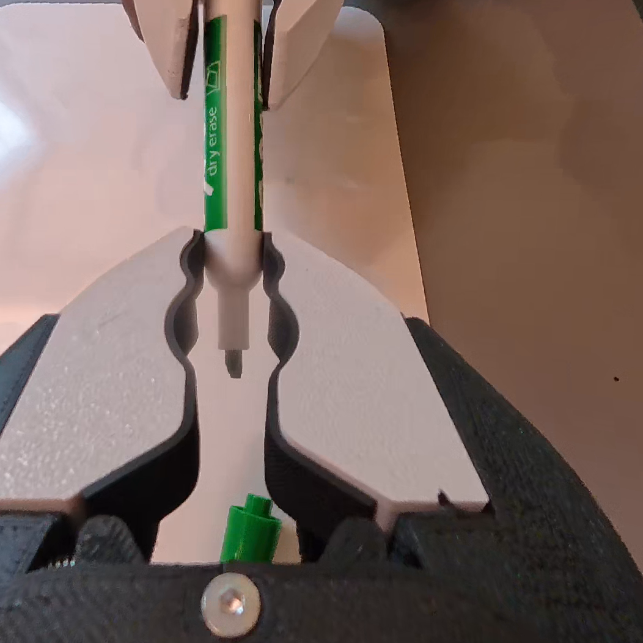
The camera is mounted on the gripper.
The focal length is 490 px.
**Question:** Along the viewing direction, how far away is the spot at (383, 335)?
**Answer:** 0.096 metres

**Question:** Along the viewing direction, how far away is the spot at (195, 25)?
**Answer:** 0.130 metres

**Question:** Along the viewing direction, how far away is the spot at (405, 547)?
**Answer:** 0.068 metres

